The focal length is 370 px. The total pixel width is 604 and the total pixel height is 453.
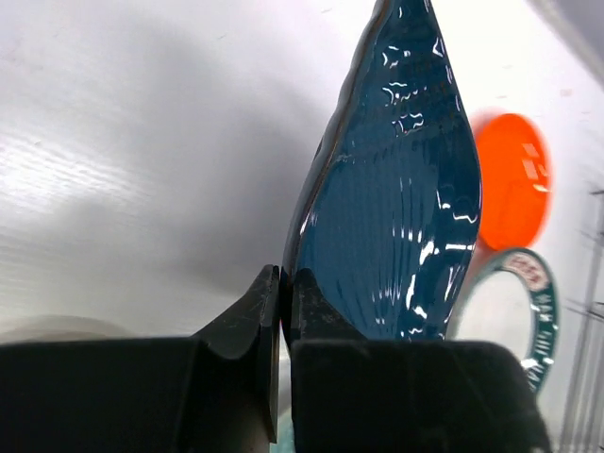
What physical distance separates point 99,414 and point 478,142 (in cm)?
40.4

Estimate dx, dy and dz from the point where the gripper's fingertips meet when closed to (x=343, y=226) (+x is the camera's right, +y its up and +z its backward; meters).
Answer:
(0.024, 0.019, -0.021)

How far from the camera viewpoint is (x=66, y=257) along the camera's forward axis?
0.655 ft

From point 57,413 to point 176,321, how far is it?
0.215 m

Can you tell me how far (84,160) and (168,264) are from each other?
7.5 cm

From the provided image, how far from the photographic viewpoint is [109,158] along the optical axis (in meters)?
0.208

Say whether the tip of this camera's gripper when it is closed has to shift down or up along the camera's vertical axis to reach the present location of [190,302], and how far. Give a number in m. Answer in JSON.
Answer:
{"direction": "down", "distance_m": 0.029}

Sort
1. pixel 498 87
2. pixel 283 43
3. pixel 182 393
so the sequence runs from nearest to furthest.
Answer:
pixel 182 393, pixel 283 43, pixel 498 87

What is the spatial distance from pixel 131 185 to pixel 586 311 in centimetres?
60.6

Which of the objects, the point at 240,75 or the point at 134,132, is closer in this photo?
the point at 134,132

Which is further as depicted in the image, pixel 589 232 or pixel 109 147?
pixel 589 232

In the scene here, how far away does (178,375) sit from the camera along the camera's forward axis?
4.0 centimetres

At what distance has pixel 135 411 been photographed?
0.031m

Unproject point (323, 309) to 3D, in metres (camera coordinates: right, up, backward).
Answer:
(0.005, -0.020, -0.096)

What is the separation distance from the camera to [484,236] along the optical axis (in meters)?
0.379

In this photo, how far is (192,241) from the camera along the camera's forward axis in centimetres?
23.5

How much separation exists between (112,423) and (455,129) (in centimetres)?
19.3

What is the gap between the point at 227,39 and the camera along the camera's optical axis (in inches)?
9.46

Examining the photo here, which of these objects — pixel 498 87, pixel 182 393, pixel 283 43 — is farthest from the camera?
pixel 498 87

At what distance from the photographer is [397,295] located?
197mm

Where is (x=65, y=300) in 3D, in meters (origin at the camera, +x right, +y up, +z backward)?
(-0.131, -0.038, -0.200)

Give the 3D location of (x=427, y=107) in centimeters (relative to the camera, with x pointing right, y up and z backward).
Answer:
(5.8, 5.9, -17.4)

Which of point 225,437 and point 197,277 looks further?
point 197,277

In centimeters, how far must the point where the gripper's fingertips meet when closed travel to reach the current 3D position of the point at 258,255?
11.2

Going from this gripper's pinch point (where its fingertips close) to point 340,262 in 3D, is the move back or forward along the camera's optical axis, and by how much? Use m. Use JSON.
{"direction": "forward", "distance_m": 0.024}

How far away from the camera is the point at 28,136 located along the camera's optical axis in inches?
7.43

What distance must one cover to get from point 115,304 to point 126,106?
0.377 ft
